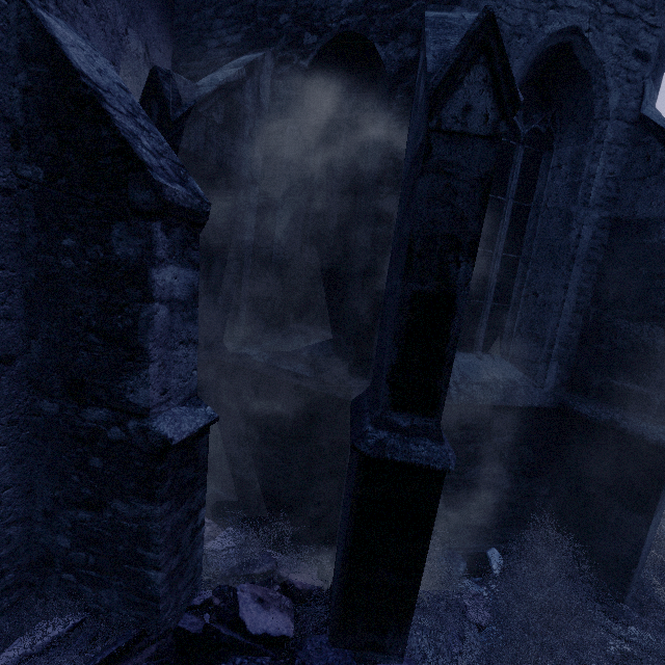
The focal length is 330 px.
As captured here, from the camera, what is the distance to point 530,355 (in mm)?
4355

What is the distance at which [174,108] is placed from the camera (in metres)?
3.37

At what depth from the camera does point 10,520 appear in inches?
110

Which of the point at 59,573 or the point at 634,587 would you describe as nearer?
the point at 59,573

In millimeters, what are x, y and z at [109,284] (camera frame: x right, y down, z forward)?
(-1633, -354, 2436)

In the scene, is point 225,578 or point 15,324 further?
point 225,578

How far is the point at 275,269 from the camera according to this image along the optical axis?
15.3 feet

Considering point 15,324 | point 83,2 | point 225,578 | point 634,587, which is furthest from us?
point 634,587

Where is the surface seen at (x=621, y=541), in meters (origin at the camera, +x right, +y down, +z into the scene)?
(3.31, 2.39, 3.80)

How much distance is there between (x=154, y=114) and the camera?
343 cm

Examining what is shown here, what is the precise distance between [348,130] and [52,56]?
2.99m

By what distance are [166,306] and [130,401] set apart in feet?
2.57

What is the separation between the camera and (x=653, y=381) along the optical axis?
12.1ft

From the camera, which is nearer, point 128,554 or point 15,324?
point 15,324

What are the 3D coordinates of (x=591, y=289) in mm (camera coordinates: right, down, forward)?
(3222, -536, 4133)

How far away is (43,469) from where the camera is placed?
9.26 ft

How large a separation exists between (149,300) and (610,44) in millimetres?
5332

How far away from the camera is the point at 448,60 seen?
2170mm

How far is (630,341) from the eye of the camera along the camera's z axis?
3855 millimetres

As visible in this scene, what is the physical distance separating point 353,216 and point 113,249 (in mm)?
2811

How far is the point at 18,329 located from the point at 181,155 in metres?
2.25

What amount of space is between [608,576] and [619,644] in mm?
622

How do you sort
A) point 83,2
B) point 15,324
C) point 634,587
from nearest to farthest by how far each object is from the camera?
1. point 15,324
2. point 83,2
3. point 634,587
